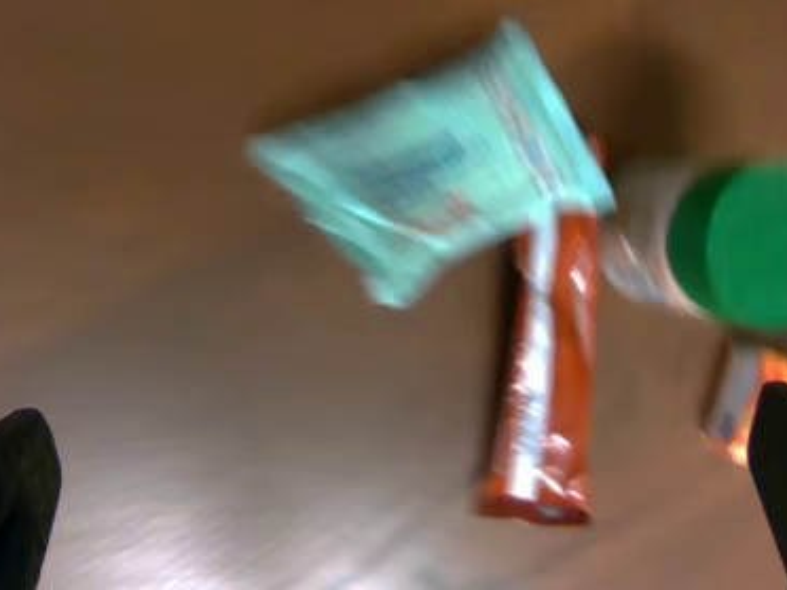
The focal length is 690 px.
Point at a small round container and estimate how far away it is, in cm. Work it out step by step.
Position in the image: (724, 233)
Endpoints: (722, 166), (722, 320)
Span in pixels = 320 − 166 = 154 px
Physical span ≈ 5.9 cm
Depth = focal length × physical span / span in pixels = 690 × 5.9 / 154 = 26.4 cm
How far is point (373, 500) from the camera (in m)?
0.311
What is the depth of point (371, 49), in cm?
30.5
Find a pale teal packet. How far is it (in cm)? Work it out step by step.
Position in the image: (424, 174)
Endpoints: (319, 227), (568, 109)
Span in pixels = √((568 − 319)² + (227 − 109)²) = 276 px
Physical span ≈ 12.1 cm
Depth = focal length × physical span / span in pixels = 690 × 12.1 / 276 = 30.2 cm
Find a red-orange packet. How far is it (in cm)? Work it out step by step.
Position in the image: (536, 483)
Endpoints: (533, 521), (543, 221)
Span in pixels = √((543 − 533)² + (521 − 221)²) = 300 px
Physical span ≈ 13.8 cm
Depth = focal length × physical span / span in pixels = 690 × 13.8 / 300 = 31.7 cm
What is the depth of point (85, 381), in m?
0.277
